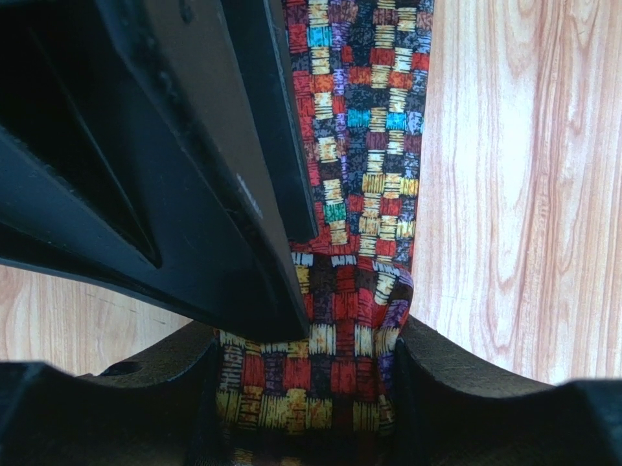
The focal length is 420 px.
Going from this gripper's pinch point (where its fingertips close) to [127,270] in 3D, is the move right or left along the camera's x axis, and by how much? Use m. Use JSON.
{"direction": "left", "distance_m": 0.032}

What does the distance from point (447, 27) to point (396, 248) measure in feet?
0.278

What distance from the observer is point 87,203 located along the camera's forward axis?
60 mm

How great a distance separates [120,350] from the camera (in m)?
0.158

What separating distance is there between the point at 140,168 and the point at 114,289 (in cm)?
3.1

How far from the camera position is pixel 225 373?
101 mm

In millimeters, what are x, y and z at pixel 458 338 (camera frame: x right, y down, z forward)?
(55, 40, 157)

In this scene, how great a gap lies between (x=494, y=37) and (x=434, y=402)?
13.3cm

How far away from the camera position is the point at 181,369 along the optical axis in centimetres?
7.3

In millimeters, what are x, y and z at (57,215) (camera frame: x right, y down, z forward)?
(-38, -3, 63)

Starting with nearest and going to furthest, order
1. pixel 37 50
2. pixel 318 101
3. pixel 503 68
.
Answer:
pixel 37 50
pixel 318 101
pixel 503 68

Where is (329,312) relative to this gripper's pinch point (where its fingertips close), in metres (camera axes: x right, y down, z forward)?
(0.005, 0.001, -0.037)

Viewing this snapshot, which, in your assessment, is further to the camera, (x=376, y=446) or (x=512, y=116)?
(x=512, y=116)

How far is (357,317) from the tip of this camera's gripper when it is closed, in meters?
0.039

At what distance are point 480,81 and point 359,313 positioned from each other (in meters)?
0.096

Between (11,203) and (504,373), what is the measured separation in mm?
85

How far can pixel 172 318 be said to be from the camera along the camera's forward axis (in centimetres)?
15.8

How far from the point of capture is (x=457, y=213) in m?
0.153

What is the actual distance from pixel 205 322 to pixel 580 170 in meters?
0.142

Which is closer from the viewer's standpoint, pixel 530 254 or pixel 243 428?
pixel 243 428

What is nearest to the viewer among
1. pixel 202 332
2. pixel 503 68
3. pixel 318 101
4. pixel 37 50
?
pixel 37 50

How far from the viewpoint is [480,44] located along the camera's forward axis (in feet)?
0.486

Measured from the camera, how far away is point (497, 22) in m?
0.147

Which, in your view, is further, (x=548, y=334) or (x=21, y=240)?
(x=548, y=334)

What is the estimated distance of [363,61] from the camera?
0.127m

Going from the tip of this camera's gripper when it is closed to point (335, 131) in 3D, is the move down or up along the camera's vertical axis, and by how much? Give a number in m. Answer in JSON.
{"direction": "up", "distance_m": 0.051}

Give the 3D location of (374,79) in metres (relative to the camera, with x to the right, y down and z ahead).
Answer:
(0.019, -0.046, 0.127)
